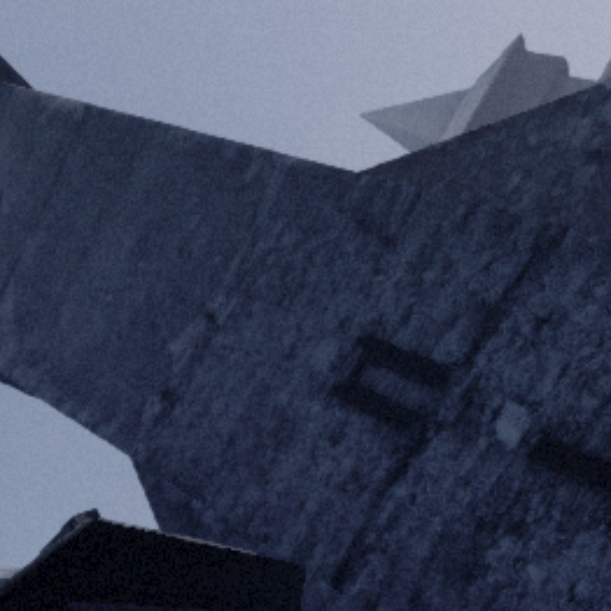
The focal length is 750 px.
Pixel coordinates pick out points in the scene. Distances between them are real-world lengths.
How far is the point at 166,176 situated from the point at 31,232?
1893mm

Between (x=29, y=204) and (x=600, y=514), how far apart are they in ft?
22.9

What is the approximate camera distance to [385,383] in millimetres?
6622

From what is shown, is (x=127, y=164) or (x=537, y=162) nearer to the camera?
(x=127, y=164)

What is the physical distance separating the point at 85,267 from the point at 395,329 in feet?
12.0

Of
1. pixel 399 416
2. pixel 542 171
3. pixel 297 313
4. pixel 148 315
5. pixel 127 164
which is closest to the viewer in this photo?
pixel 399 416

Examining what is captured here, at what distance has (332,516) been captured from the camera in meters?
6.31

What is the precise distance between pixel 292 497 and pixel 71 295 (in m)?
3.62

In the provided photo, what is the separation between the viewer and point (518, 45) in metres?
27.0

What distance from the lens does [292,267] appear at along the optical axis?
291 inches

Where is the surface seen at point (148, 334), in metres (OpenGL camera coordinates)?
(-1.64, -0.29, -7.73)

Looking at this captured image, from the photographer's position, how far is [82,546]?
4.25m

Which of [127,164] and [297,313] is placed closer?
[297,313]

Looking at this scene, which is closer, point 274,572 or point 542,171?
point 274,572

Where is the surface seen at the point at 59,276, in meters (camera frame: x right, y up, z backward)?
(-2.83, 0.36, -8.49)

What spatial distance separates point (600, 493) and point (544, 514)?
0.39 m

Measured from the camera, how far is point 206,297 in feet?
25.0

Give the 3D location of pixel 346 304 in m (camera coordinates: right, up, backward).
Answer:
(0.31, -0.03, -7.04)

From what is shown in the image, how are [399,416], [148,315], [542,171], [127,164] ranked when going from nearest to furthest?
[399,416] < [148,315] < [127,164] < [542,171]

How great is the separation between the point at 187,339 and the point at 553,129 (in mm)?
4882

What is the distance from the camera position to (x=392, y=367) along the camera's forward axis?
6657 millimetres

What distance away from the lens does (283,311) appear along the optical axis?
23.8ft

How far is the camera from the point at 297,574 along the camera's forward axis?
7.22 meters
